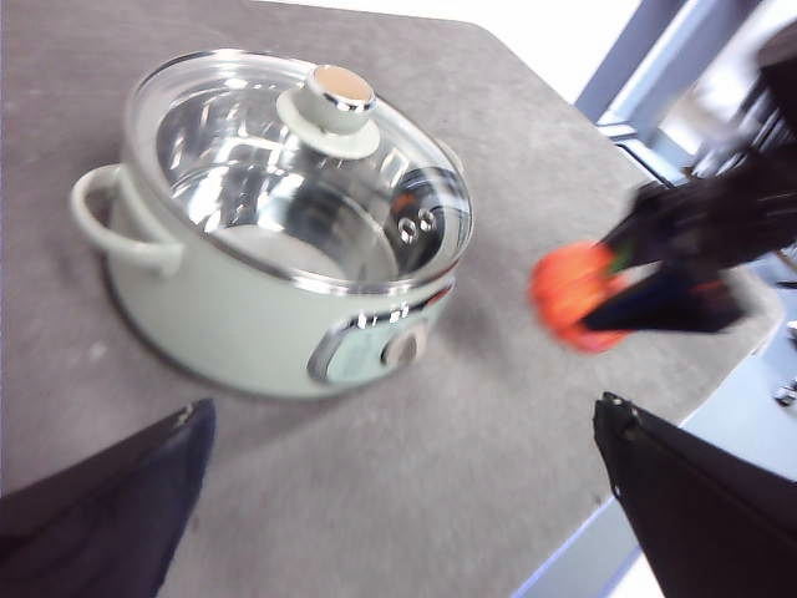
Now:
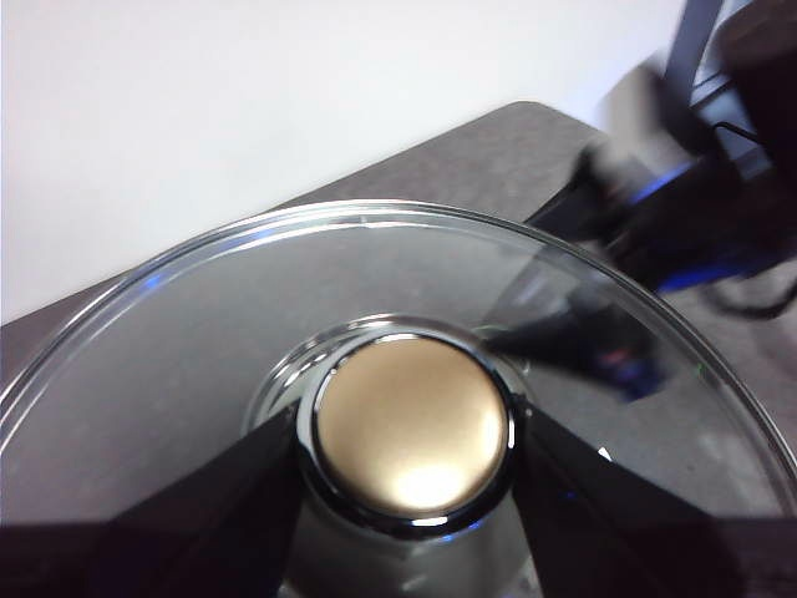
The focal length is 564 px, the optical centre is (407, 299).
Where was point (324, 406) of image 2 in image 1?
moved
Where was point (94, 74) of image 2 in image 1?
out of view
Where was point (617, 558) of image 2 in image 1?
on the gripper
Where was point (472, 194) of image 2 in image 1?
[414, 72]
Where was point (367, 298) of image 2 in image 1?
out of view
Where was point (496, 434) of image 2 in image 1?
moved
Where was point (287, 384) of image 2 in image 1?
out of view
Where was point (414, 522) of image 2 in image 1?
moved
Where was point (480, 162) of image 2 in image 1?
[427, 51]
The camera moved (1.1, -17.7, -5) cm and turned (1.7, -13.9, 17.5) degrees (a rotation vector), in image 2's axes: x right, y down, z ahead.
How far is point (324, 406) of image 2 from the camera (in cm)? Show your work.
In image 1: it moved, so can't triangulate
Depth: about 9.8 cm
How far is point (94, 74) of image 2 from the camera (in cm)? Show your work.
In image 1: out of view, so can't triangulate
Depth: about 61.7 cm
